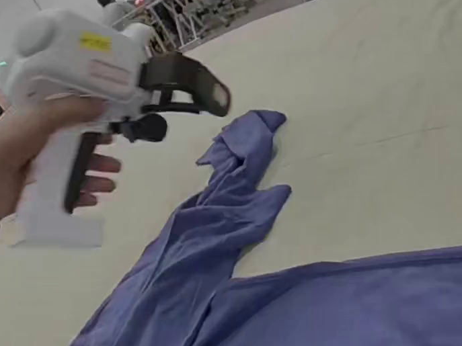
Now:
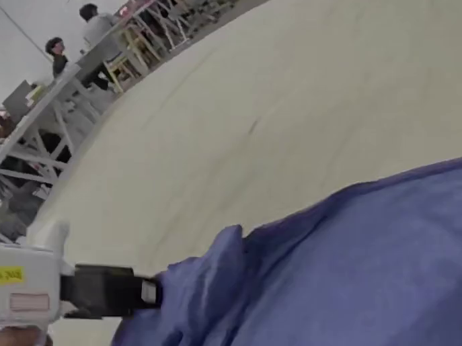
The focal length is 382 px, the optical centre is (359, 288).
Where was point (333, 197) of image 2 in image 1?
[293, 271]
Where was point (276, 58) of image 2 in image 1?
[266, 80]
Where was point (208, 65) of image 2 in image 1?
hidden
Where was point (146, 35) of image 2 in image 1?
[158, 29]
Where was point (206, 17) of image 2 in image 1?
[219, 18]
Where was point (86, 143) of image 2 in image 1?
hidden
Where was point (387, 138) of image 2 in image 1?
[365, 205]
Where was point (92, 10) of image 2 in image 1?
out of view
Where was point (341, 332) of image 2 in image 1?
out of view
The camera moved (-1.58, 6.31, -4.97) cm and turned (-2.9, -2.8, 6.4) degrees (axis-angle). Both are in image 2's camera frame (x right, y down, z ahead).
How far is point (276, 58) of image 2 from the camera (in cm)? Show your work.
Same point in image 1: (266, 80)
Lens distortion: too large to triangulate
Depth ≈ 63.0 cm
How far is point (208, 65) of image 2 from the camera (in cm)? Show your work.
Same point in image 1: hidden, so can't triangulate
Depth ≈ 82.2 cm
